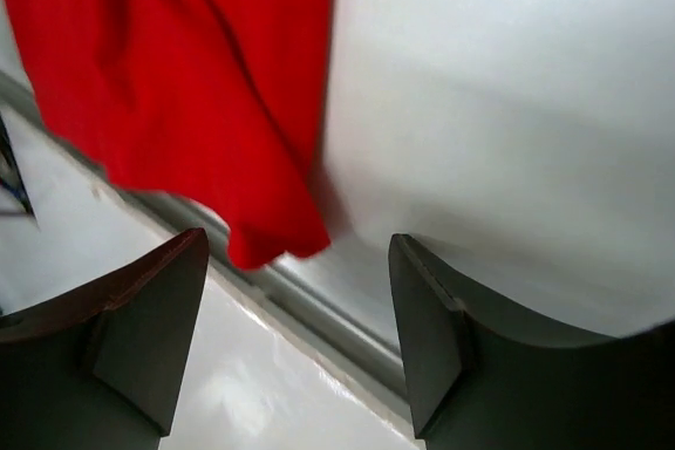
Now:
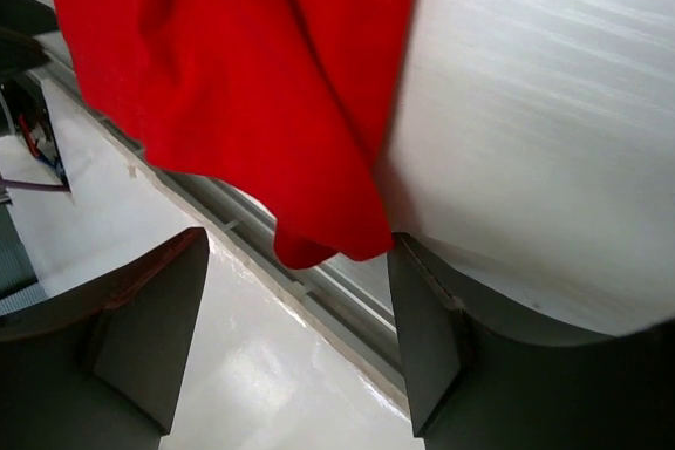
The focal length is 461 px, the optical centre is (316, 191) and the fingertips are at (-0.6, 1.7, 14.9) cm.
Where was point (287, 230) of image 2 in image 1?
[239, 235]
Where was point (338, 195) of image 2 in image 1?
[282, 202]
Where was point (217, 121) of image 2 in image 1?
[172, 142]
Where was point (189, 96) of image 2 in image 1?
[146, 121]
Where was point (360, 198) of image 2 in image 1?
[301, 204]
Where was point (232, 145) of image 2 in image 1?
[187, 163]
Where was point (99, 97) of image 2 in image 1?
[61, 125]
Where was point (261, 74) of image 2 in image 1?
[210, 100]
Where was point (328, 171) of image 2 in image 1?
[272, 181]
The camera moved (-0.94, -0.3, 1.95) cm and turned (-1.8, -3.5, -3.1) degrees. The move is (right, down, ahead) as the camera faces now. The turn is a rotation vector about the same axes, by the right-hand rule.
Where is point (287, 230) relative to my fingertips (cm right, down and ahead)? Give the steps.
Match in image 1: (239, 235)
Lens distortion: small
Without the rotation = (239, 235) rotated by (1.8, 3.5, 3.1) degrees = (266, 217)
Shift in x = 266 − 287 = -21 px
Pixels from centre = 266 − 316 = -50 px
Depth = (focal length × move right − pixels from centre × move ahead) ÷ shift = (461 × (-0.94) − (-50) × 1.95) ÷ (-21) = (-433.34 − (-97.5)) ÷ (-21) = -335.84 ÷ (-21) = 16.0 cm
Right of the camera = (x − centre x) × depth ÷ focal length = (287 − 316) × 16.0 ÷ 461 = -1.0 cm
Down from the camera = (y − centre y) × depth ÷ focal length = (230 − 191) × 16.0 ÷ 461 = 1.4 cm
From the fingertips = (right, down, depth) − fingertips = (-1.0, 1.4, 16.0) − (-0.6, 1.7, 14.9) = (-0.4, -0.3, 1.1) cm
Is that point where the fingertips would close? maybe
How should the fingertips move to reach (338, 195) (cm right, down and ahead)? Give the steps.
Match in image 1: (282, 202)
Lens distortion: small
Without the rotation = (282, 202) rotated by (1.8, 3.5, 3.1) degrees = (310, 186)
Shift in x = 310 − 338 = -28 px
Pixels from centre = 310 − 316 = -6 px
Depth = (focal length × move right − pixels from centre × move ahead) ÷ shift = (461 × (-0.94) − (-6) × 1.95) ÷ (-28) = (-433.34 − (-11.7)) ÷ (-28) = -421.64 ÷ (-28) = 15.1 cm
Right of the camera = (x − centre x) × depth ÷ focal length = (338 − 316) × 15.1 ÷ 461 = 0.7 cm
Down from the camera = (y − centre y) × depth ÷ focal length = (195 − 191) × 15.1 ÷ 461 = 0.1 cm
From the fingertips = (right, down, depth) − fingertips = (0.7, 0.1, 15.1) − (-0.6, 1.7, 14.9) = (1.3, -1.6, 0.2) cm
Is that point where the fingertips would close? maybe
